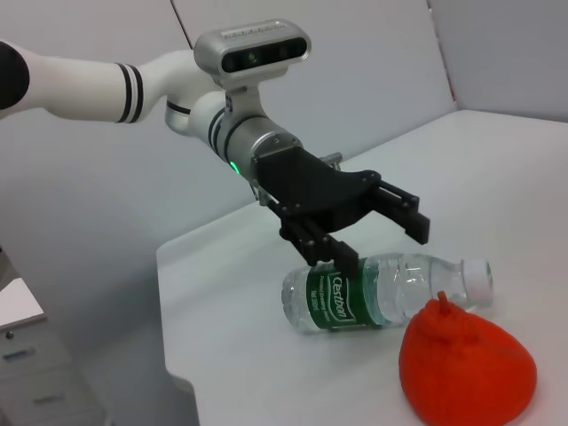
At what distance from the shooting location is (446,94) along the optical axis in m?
0.969

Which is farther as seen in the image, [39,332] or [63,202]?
[39,332]

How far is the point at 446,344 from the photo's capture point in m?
0.339

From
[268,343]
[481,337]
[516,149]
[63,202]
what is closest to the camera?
[481,337]

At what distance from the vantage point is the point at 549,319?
0.401 metres

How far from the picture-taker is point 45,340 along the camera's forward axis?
4.799 ft

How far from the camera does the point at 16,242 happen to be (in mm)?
830

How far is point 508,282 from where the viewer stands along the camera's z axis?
1.508 feet

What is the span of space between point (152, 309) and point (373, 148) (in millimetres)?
476

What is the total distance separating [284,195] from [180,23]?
0.516m

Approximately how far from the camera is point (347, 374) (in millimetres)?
428

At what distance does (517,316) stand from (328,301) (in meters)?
0.148

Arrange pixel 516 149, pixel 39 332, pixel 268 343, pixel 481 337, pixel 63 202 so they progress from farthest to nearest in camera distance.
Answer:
1. pixel 39 332
2. pixel 63 202
3. pixel 516 149
4. pixel 268 343
5. pixel 481 337

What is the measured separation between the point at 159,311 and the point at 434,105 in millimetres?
605

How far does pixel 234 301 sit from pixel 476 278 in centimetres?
28.6

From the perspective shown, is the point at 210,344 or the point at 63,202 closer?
the point at 210,344

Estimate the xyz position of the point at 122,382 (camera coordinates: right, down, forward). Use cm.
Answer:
(-29.3, 29.5, 95.2)

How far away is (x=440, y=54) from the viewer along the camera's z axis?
0.941m

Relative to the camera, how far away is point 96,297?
2.924 ft

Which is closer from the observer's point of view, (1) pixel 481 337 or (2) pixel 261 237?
(1) pixel 481 337

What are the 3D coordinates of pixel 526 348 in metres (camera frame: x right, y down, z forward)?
(0.168, 0.095, 0.384)

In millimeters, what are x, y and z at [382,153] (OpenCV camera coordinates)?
(157, -104, 910)

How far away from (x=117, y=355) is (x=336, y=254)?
68.7 centimetres
